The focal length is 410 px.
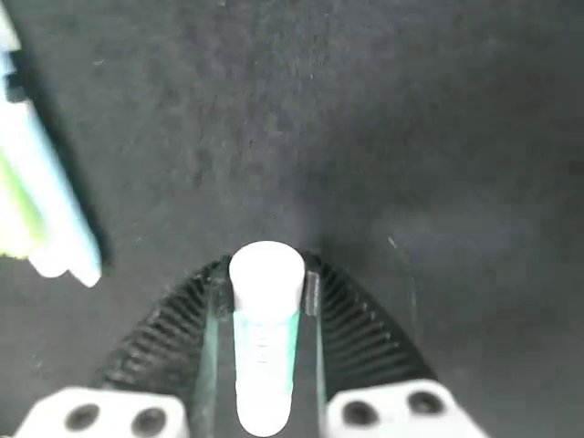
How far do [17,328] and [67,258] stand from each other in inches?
2.54

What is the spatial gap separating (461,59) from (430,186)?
0.04 metres

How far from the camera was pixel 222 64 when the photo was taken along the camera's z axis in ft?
0.37

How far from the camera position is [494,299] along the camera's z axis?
14.8cm

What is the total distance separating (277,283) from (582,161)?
0.300 ft

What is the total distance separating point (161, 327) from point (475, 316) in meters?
0.11

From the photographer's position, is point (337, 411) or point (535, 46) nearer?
point (337, 411)

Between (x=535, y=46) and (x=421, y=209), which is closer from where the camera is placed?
(x=535, y=46)

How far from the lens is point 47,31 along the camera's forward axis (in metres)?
0.11

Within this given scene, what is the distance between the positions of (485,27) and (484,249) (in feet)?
0.23

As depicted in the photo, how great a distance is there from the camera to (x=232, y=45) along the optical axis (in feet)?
0.35

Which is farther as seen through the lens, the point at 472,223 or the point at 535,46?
the point at 472,223

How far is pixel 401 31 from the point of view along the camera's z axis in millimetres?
101

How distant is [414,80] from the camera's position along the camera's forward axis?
108mm

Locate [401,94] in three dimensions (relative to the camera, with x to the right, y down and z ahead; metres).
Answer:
(0.031, -0.032, 0.110)

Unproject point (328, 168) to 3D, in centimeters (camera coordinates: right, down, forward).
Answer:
(1.3, -1.4, 12.6)

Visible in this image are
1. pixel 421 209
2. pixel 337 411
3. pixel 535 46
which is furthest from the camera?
pixel 421 209

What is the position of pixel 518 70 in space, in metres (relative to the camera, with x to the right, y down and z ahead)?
(0.058, -0.036, 0.103)

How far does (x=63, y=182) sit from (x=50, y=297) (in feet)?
0.21

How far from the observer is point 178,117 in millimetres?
122

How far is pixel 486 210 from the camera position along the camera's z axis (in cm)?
12.8

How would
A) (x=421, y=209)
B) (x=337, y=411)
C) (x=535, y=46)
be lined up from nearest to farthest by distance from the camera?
(x=337, y=411) → (x=535, y=46) → (x=421, y=209)

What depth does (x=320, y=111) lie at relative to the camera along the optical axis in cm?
11.5
